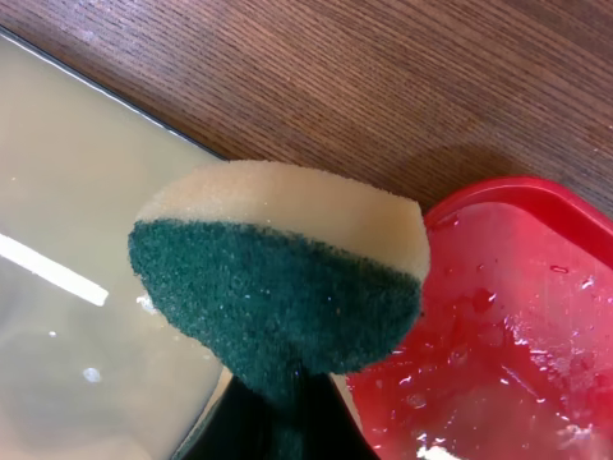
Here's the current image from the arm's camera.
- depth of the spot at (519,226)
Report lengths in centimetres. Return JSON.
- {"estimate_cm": 20.0}
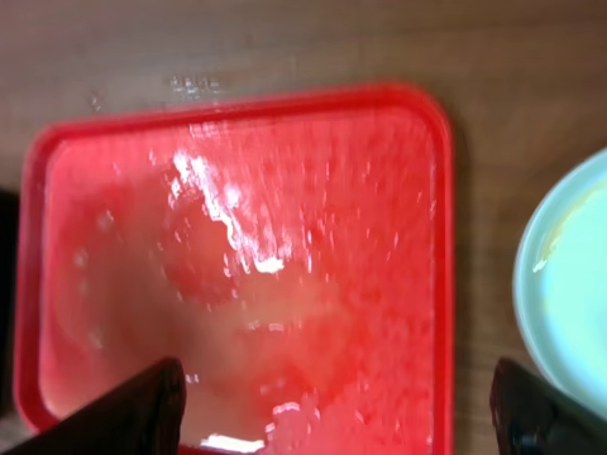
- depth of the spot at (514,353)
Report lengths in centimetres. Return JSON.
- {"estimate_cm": 25.8}
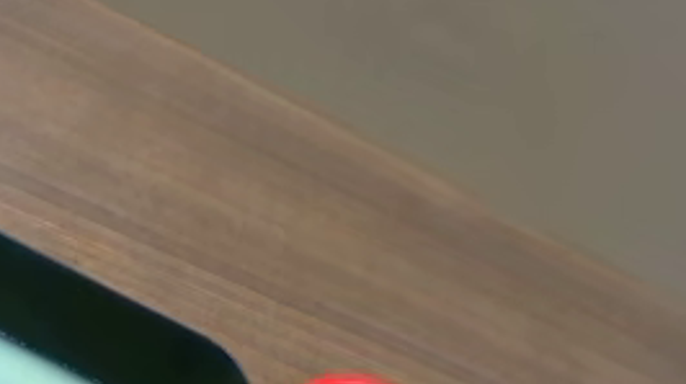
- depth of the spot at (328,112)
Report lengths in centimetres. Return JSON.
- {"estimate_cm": 62.1}
